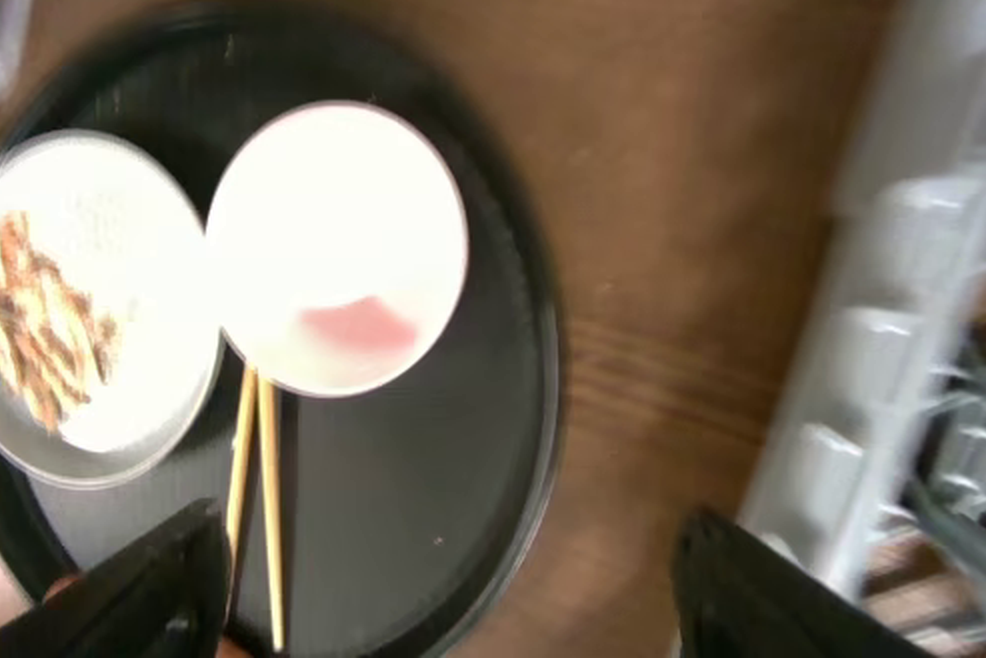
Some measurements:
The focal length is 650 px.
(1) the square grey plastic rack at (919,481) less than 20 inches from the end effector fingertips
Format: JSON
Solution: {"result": true}
